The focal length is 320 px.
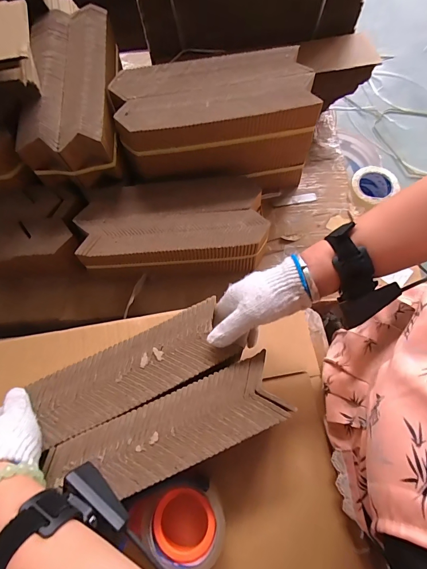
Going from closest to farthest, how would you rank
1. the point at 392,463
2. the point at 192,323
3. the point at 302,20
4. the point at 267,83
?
1. the point at 392,463
2. the point at 192,323
3. the point at 267,83
4. the point at 302,20

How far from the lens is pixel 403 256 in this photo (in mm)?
345

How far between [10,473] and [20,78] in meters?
0.524

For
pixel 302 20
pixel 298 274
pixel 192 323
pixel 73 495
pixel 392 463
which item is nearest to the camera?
pixel 392 463

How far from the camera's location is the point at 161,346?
383mm

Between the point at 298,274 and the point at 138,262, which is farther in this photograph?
the point at 138,262

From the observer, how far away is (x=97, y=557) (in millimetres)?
219

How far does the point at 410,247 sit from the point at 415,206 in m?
0.041

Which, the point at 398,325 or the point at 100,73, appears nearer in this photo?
the point at 398,325

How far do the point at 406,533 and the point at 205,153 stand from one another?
565mm

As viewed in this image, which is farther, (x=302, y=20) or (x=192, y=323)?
(x=302, y=20)

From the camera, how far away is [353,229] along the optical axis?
346 mm

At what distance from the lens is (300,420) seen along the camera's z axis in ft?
1.505

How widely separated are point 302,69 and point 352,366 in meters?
0.508

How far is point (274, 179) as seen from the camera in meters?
0.692

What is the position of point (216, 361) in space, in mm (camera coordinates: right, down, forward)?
(3, 90, 377)

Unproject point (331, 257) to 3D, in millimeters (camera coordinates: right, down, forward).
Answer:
(126, -29, 349)

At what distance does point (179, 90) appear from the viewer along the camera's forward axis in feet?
1.804

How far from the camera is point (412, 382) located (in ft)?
0.809

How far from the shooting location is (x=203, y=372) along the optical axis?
0.375 meters

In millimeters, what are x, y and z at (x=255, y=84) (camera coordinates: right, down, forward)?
(73, -348, 553)

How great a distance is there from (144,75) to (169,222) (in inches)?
10.54

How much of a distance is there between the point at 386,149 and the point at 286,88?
5.003 ft
